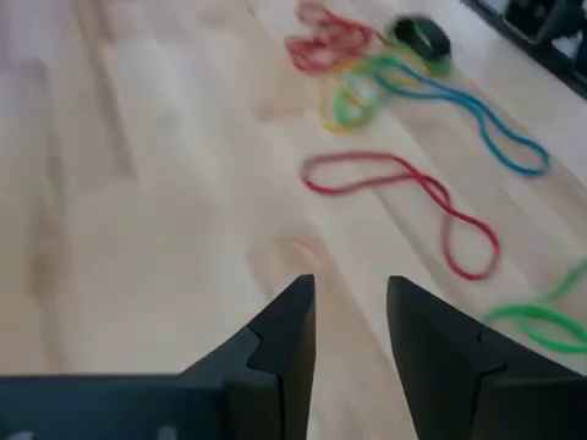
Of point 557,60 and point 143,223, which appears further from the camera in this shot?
point 557,60

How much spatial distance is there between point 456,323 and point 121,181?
0.232 metres

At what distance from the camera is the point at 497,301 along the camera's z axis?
0.655ft

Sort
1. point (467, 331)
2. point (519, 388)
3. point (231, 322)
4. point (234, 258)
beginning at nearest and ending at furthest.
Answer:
point (519, 388)
point (467, 331)
point (231, 322)
point (234, 258)

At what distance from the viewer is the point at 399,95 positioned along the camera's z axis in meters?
0.291

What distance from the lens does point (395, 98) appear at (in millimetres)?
290

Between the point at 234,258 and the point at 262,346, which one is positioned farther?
the point at 234,258

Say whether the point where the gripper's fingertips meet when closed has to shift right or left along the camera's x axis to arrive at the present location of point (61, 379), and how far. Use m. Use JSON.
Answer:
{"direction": "left", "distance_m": 0.037}

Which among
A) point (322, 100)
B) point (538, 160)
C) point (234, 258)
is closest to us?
point (234, 258)

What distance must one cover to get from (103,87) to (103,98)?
12 mm

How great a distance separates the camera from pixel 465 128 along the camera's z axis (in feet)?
0.886

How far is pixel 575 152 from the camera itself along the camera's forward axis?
0.832 ft

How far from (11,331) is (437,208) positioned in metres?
0.237

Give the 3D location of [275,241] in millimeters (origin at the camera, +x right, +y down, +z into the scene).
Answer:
(-10, 12, 226)

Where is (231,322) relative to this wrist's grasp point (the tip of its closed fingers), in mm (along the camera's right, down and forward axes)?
(-47, 31, 92)

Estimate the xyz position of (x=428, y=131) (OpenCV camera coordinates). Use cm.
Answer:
(9.4, -6.1, 27.0)

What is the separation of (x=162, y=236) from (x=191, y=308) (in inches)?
1.95

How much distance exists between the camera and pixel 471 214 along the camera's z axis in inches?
9.06

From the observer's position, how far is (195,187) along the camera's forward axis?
0.250 m

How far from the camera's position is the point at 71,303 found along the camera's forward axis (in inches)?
8.27

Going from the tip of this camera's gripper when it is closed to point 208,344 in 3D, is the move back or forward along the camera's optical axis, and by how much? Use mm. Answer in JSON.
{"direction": "forward", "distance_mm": 86}

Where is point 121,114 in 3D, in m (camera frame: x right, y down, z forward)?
(-0.122, -0.076, 0.290)

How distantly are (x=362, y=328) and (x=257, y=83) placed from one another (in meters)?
0.201

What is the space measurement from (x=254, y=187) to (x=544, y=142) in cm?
19.8

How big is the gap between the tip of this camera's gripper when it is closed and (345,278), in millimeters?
104

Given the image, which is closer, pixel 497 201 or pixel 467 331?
pixel 467 331

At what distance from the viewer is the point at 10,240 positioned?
233mm
